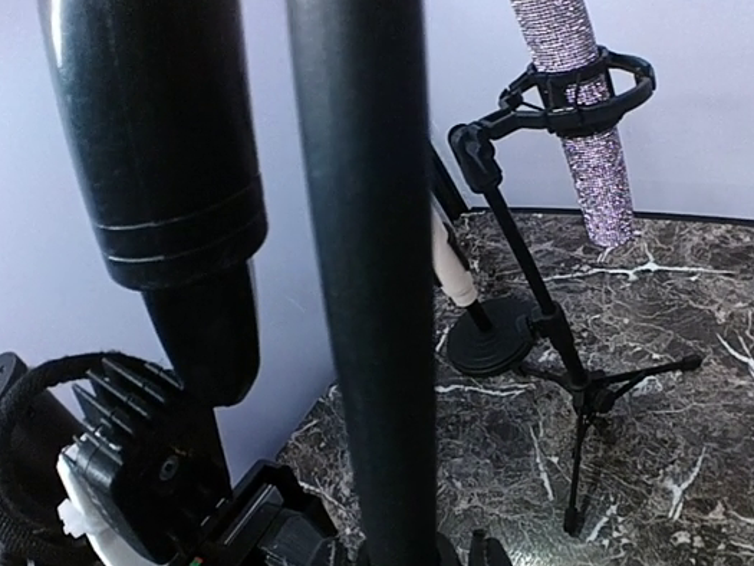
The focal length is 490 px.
**Question:** Suppose the microphone seen at 549,5 gets towed away from the black mic seen at 142,40. Which side of the microphone seen at 549,5 is at the back, right or left?
**Answer:** left

**Question:** With two side-by-side cameras at this spot, which would have the bigger pixel offset between views: the microphone seen at 549,5 or the black mic seen at 142,40?
**Answer:** the black mic

**Question:** If this image were displayed normally, would the microphone seen at 549,5 show up on the right or left half?
**Answer:** right

